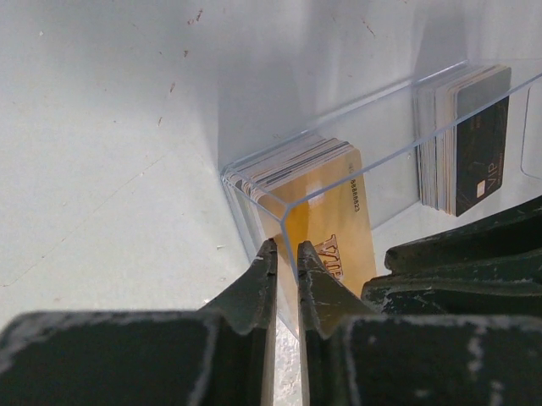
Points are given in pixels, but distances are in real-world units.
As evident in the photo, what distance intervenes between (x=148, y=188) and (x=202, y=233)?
0.118 feet

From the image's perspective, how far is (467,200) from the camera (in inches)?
9.36

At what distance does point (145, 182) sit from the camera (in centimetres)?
16.3

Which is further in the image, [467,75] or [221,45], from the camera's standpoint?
[467,75]

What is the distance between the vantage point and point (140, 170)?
0.161 metres

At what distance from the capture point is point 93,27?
13.6 cm

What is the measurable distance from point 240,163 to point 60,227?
82mm

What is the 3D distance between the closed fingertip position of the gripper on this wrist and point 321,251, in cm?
2.6

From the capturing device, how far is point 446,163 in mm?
222

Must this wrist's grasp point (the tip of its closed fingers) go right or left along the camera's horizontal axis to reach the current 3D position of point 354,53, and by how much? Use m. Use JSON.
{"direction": "right", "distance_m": 0.037}

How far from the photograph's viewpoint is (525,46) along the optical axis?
0.270 meters

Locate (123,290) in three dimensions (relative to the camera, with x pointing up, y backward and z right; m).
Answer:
(-0.041, -0.175, -0.069)

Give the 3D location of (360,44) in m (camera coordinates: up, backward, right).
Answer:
(0.086, -0.195, 0.049)

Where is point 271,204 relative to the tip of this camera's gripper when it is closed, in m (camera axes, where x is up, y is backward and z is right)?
(0.019, -0.001, -0.008)

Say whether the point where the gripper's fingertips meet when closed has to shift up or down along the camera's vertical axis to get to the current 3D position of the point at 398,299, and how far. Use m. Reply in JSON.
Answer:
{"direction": "down", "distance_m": 0.020}

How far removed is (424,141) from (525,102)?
140mm

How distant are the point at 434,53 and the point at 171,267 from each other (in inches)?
7.97

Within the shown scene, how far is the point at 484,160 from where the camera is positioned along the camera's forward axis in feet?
0.762

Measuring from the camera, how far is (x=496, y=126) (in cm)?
22.6

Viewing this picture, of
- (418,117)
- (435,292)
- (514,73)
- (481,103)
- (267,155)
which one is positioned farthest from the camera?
(514,73)

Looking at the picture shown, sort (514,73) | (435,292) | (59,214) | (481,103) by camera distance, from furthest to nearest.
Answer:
(514,73), (481,103), (59,214), (435,292)

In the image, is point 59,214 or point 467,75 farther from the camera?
point 467,75

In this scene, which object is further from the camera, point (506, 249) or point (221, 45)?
point (221, 45)

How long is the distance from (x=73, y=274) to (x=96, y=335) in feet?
0.481

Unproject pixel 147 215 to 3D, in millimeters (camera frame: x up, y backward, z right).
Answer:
(-6, -169, -56)

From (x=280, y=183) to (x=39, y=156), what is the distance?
0.301ft

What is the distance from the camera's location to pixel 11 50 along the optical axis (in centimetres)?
12.7
